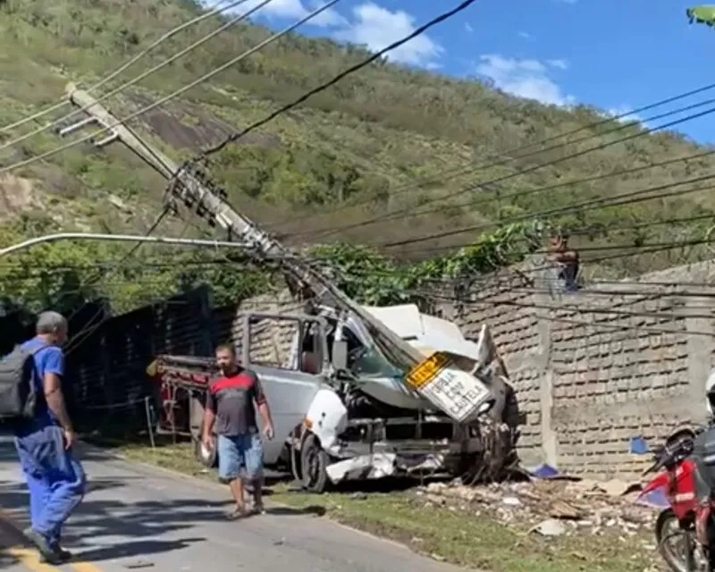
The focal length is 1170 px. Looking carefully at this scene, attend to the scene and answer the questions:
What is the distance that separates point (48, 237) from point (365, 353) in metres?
6.96

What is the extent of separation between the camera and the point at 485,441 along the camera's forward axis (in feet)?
52.6

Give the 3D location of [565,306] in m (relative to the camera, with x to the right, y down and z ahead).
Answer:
(2.79, 0.27, 15.72)

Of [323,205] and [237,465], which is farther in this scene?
[323,205]

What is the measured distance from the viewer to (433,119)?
208 ft

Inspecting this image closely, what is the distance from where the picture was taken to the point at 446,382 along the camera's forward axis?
15461 millimetres

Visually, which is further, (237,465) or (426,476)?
(426,476)

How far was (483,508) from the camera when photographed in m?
13.4

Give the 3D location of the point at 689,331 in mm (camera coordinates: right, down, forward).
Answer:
(3755, 510, 13242)

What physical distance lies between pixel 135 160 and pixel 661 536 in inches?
1500

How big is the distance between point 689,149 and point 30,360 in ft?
144

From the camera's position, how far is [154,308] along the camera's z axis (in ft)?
99.8

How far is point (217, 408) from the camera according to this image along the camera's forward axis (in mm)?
11633

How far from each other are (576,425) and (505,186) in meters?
23.7

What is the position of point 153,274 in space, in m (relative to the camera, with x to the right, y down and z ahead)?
(-5.59, -0.31, 32.03)

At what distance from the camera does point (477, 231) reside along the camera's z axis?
2334cm

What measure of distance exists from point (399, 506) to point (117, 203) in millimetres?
31009

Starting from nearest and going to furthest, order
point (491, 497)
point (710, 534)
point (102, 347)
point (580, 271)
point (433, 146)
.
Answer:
point (710, 534) → point (491, 497) → point (580, 271) → point (102, 347) → point (433, 146)

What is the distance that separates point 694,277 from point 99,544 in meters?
7.35

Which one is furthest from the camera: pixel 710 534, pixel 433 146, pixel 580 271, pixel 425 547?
pixel 433 146

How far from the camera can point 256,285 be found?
95.4ft

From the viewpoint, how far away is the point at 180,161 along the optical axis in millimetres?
28000

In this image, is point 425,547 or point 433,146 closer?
point 425,547
